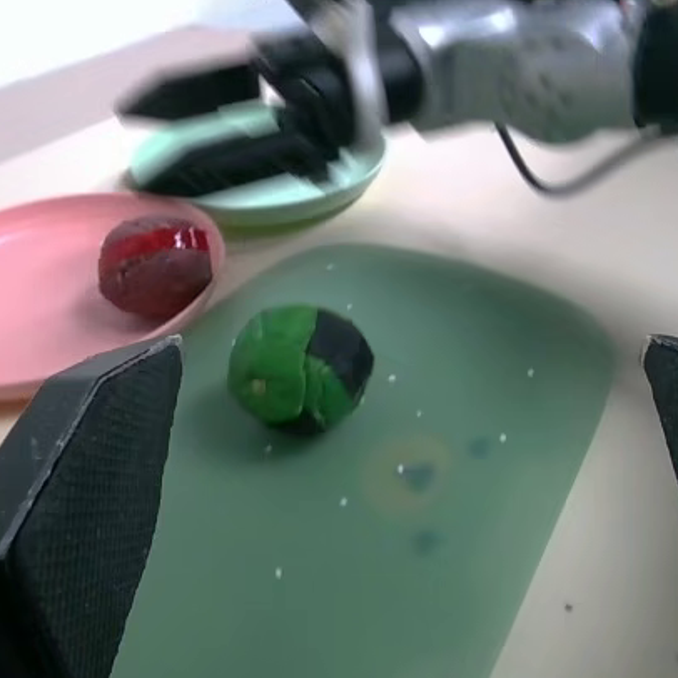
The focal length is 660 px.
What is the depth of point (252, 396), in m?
0.261
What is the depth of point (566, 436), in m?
0.286
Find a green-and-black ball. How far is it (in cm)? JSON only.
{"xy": [303, 361], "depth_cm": 25.6}
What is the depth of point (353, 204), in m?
0.470
